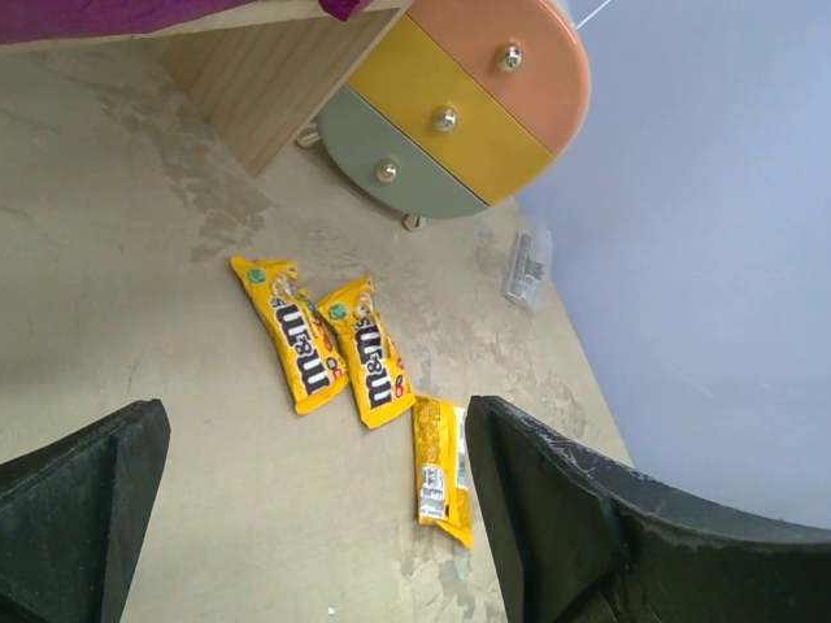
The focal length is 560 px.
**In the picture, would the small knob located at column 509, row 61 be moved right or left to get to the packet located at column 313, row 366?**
left

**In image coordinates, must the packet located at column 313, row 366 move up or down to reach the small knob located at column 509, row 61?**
up

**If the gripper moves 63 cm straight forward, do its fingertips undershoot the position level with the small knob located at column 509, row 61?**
No.

